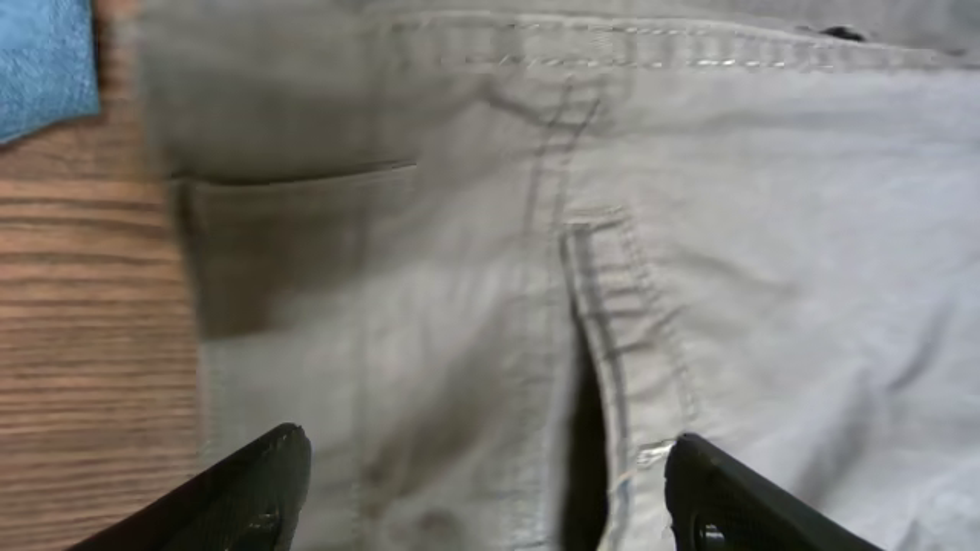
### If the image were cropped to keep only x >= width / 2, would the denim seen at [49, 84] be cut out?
yes

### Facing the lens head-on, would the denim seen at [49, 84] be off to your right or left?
right

